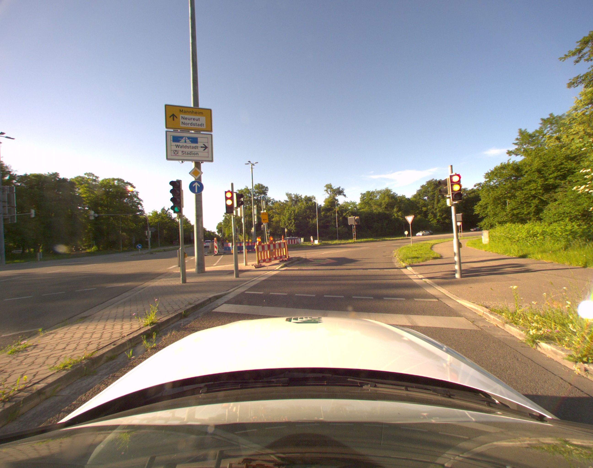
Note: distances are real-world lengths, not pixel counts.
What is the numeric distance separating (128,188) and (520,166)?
9149cm

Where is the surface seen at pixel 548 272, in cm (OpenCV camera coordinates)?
(719, 115, 643)

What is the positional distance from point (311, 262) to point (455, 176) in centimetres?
732

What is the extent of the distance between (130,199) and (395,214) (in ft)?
257

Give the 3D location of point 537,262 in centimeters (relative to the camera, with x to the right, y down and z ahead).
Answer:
(850, 107, 797)

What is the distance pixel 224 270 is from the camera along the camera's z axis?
10.3 metres

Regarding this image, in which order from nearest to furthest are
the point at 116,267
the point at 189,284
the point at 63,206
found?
1. the point at 189,284
2. the point at 116,267
3. the point at 63,206

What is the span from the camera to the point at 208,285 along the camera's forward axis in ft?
23.1

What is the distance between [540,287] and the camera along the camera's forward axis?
5157mm

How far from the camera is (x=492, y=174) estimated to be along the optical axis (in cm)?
2302

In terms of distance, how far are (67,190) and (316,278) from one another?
2435 inches

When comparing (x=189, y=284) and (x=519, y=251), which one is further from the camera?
(x=519, y=251)

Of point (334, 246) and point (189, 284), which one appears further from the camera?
point (334, 246)

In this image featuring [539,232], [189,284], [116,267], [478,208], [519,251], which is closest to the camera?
[189,284]

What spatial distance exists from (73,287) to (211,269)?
468 centimetres

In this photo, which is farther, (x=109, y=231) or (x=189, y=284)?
(x=109, y=231)

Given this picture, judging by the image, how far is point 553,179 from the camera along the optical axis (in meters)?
19.4

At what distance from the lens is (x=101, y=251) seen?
182 feet

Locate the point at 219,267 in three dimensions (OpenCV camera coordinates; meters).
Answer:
(-4.06, 1.74, 11.18)

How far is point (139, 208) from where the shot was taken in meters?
75.1

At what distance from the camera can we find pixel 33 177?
1804 inches

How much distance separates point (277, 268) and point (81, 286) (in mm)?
7045

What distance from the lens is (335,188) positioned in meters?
77.6
